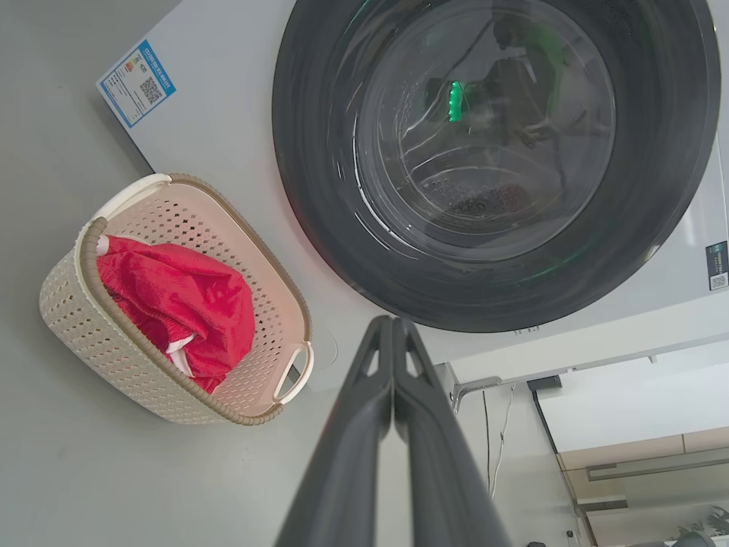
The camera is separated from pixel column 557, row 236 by 39 centimetres.
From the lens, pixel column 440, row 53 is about 36 centimetres away.
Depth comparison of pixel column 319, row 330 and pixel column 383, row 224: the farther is pixel column 319, row 330.
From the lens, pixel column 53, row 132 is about 41 centimetres away.
